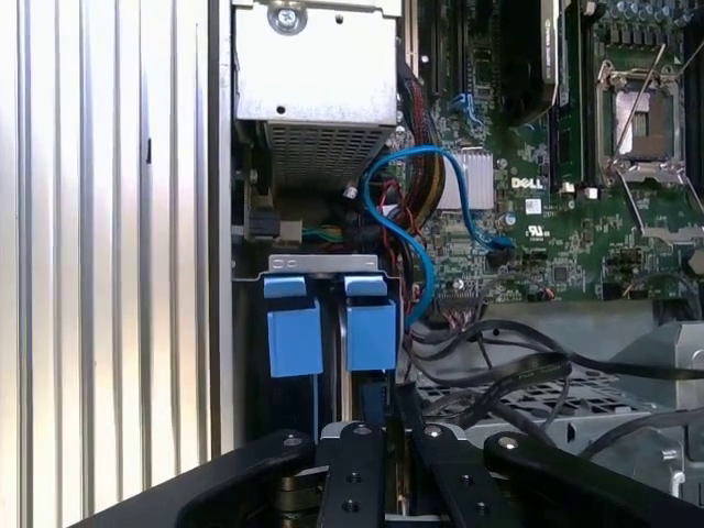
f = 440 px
Question: What is the distance between the point at (646, 249) and the point at (458, 44), measured point to point?
Options: 46 cm | 23 cm | 93 cm
Answer: 23 cm

Question: Which one is more distant from the lens: the point at (100, 207) or the point at (646, 249)?
Options: the point at (100, 207) | the point at (646, 249)
Answer: the point at (646, 249)

Question: For this image, determine the depth of the point at (209, 502).
Options: 21 cm | 8 cm | 13 cm
Answer: 8 cm

Question: How far apart, point to point, are the point at (100, 207) and the point at (572, 323)?
Options: 37 cm | 86 cm | 131 cm | 57 cm
Answer: 37 cm

Question: What's the range from the camera to the point at (609, 353)?
Options: 17 cm | 36 cm | 8 cm | 75 cm
Answer: 36 cm

Question: Find the distance between the point at (513, 200) and the camera.
Options: 73 cm | 33 cm | 15 cm
Answer: 33 cm

Question: Measure how far the point at (609, 353) and the point at (209, 502) are from each other.
Options: 37 cm | 18 cm | 8 cm | 78 cm
Answer: 37 cm

Question: How far is the point at (572, 323) from me, looking through this camera?
Options: 35 cm | 68 cm
Answer: 35 cm

